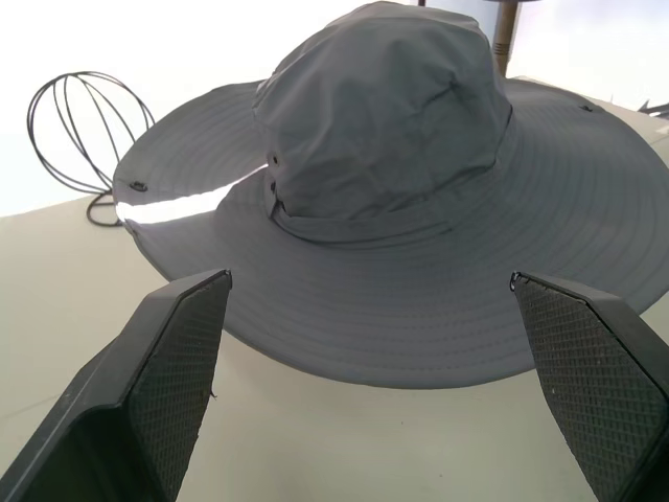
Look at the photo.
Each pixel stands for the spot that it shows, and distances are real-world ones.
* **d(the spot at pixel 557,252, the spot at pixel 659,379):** 4.7 inches
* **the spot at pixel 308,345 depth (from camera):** 5.9 inches
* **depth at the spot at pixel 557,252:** 6.6 inches
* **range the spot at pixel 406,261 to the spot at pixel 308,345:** 2.3 inches
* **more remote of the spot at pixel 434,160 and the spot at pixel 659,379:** the spot at pixel 434,160
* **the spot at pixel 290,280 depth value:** 7.0 inches
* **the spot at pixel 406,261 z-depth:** 7.1 inches
